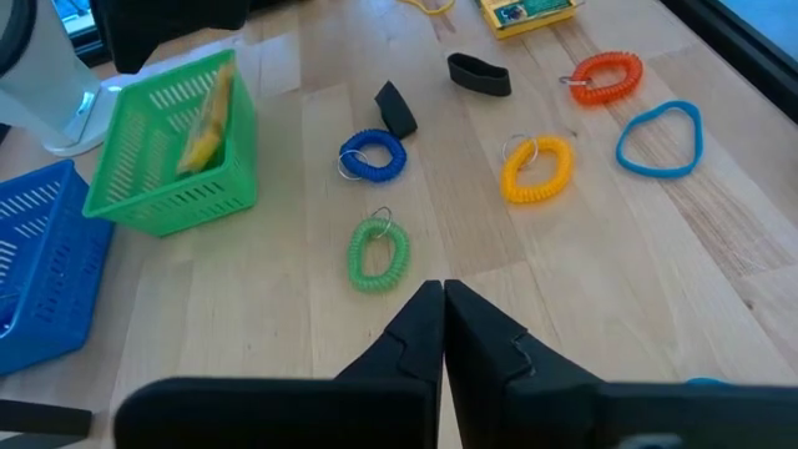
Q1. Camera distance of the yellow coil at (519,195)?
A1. 26.4cm

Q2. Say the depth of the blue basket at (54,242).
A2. 27.9cm

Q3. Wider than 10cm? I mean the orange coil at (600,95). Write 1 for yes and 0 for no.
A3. 0

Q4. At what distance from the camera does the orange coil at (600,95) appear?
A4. 29.4cm

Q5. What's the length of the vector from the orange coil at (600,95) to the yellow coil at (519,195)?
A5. 10.6cm

